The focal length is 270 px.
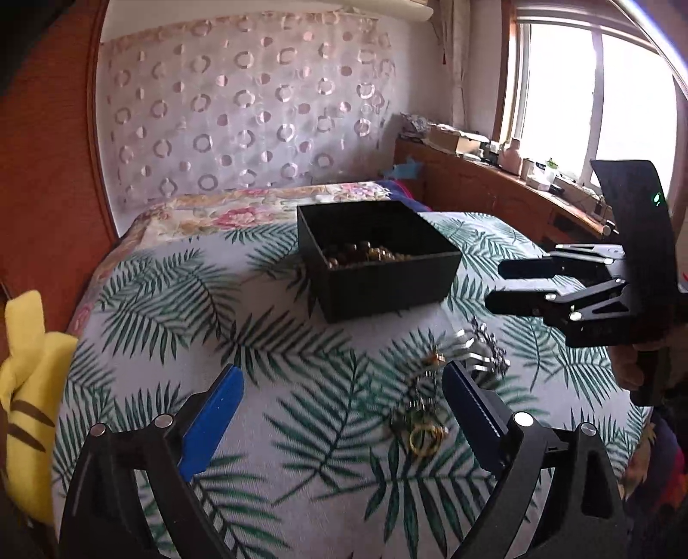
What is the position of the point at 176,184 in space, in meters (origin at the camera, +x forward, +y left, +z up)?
(1.602, 1.281, 0.827)

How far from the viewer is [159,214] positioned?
978mm

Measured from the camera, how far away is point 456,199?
158.6 cm

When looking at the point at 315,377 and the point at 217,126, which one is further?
the point at 217,126

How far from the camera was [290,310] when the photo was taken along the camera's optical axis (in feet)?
0.758

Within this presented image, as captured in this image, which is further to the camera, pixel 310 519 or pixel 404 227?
pixel 404 227

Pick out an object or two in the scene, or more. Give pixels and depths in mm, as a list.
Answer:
- bed (172, 300): 228 mm

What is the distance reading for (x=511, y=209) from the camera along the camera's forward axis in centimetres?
120.0

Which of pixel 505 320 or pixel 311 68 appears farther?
pixel 311 68

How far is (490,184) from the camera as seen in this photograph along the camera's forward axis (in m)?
1.290

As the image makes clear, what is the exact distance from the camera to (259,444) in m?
0.137

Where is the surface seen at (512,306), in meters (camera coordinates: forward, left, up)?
(0.149, -0.111, -0.009)

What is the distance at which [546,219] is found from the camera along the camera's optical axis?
100.4cm

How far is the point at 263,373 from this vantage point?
0.586 ft

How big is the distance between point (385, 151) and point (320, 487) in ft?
7.736

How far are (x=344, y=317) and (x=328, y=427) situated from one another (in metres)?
0.095

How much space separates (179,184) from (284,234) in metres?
1.890

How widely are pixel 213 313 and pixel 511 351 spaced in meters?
0.277
